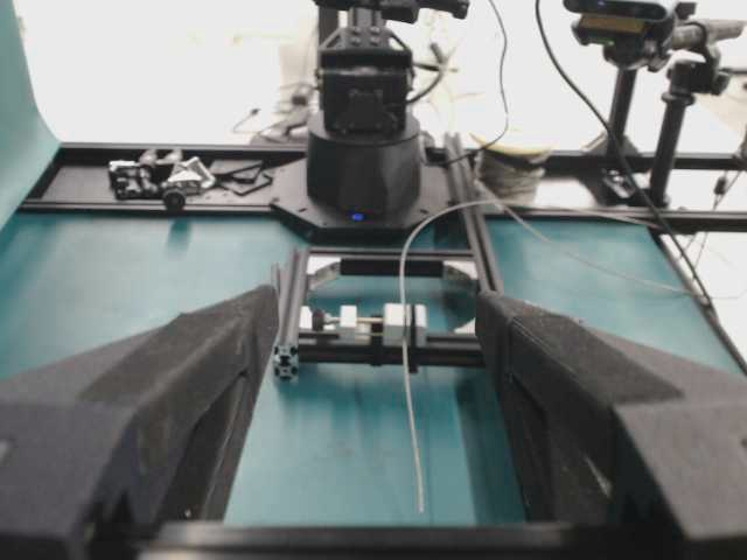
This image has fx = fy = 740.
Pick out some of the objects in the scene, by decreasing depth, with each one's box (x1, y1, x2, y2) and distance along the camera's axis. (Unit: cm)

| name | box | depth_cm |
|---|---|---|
| wire spool | [476, 131, 551, 203] | 81.8 |
| black metal bracket | [270, 160, 449, 240] | 78.7 |
| white clamp | [338, 306, 358, 341] | 54.4 |
| white clamp | [383, 303, 427, 346] | 54.4 |

